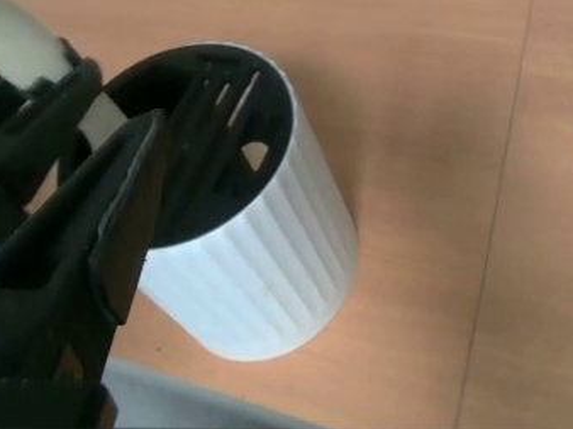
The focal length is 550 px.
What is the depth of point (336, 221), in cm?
41.2
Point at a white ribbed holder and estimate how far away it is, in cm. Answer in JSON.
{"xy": [251, 284], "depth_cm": 33.9}
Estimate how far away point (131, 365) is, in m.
0.459
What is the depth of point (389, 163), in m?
0.529
